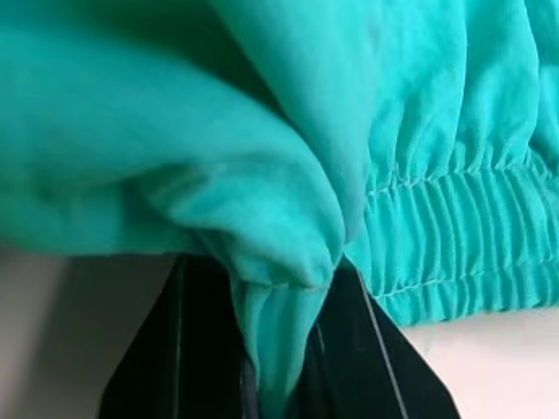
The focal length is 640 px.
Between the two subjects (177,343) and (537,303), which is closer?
(177,343)

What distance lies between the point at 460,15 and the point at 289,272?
0.072m

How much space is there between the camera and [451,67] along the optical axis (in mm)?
112

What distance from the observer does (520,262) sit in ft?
0.365

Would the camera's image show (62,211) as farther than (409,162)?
No

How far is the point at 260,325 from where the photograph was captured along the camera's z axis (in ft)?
0.205

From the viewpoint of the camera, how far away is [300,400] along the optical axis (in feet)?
0.206

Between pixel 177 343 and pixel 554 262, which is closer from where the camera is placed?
pixel 177 343

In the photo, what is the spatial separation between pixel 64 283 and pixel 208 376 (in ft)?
0.126

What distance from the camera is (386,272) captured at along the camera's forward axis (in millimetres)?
102

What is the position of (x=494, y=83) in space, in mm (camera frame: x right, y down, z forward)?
(37, -22, 117)

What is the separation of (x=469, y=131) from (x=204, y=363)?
7.2 centimetres

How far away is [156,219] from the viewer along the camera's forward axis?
0.210ft

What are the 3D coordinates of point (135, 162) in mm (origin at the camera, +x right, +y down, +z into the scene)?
(-13, -4, 59)

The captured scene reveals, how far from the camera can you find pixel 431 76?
10.9cm

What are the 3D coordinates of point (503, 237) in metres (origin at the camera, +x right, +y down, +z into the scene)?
(0.037, 0.005, 0.111)

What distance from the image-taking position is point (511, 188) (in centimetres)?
11.5

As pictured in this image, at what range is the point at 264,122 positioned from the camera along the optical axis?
0.199ft

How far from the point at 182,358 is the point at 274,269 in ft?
0.041

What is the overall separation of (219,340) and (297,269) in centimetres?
1.0
